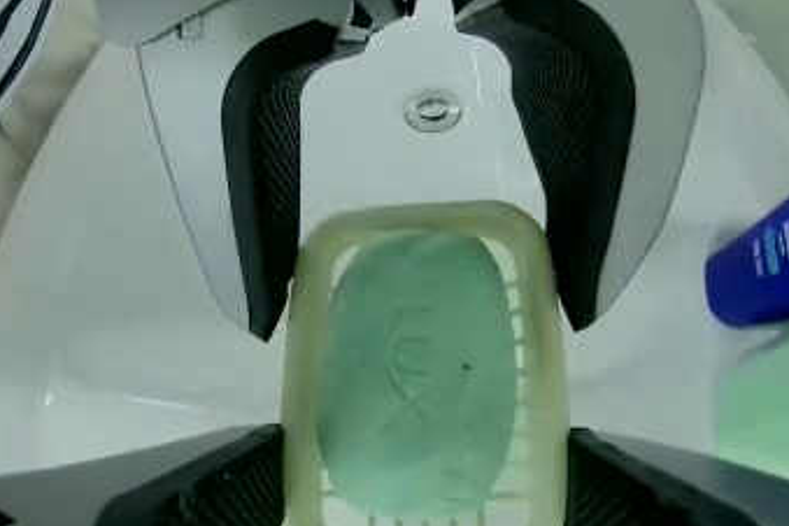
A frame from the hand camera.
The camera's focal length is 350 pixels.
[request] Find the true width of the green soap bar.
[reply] 5 cm
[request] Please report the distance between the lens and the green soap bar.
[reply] 8 cm
